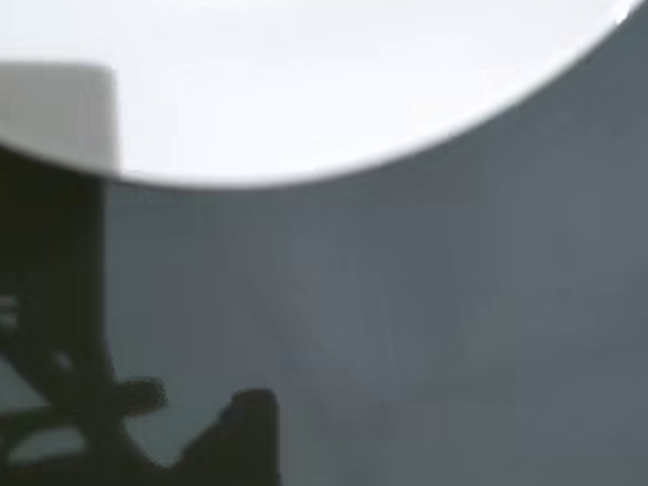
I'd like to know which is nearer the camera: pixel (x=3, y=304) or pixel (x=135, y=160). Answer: Pixel (x=135, y=160)
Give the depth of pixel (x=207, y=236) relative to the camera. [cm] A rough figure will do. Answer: Roughly 14 cm
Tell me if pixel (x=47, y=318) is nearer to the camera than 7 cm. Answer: No
